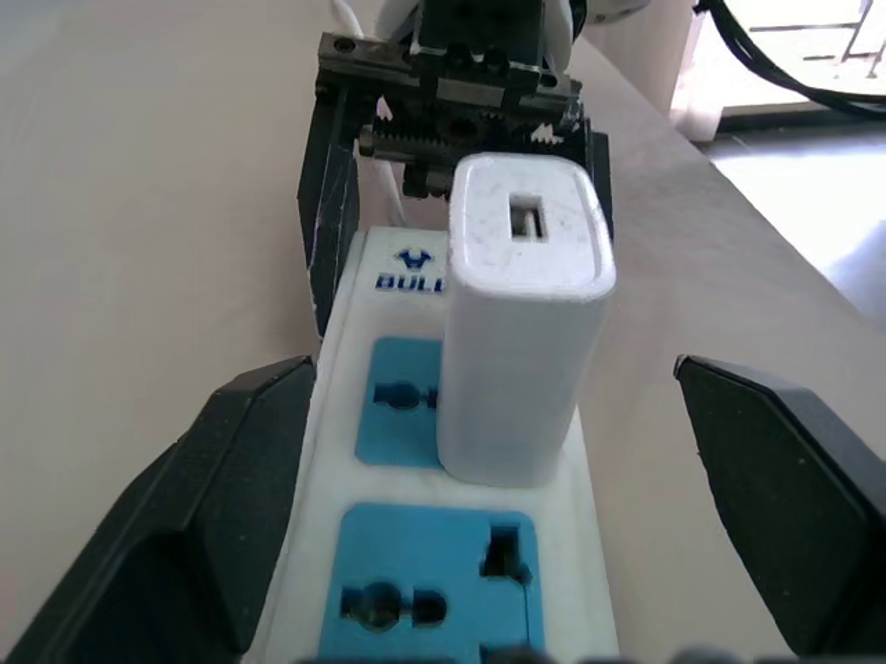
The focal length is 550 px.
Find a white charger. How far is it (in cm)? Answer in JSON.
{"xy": [530, 280], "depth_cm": 8.0}
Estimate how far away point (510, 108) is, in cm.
14.9
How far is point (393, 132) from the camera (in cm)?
16.1
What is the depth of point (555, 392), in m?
0.090
